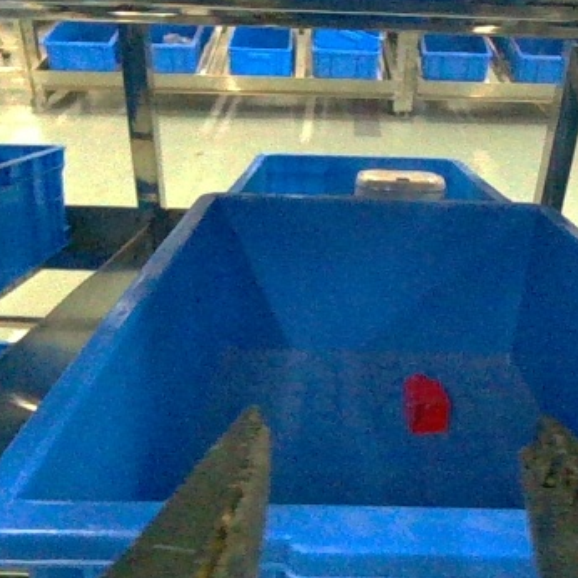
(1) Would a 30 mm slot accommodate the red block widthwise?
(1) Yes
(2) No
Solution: 2
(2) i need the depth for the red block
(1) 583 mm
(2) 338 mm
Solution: 1
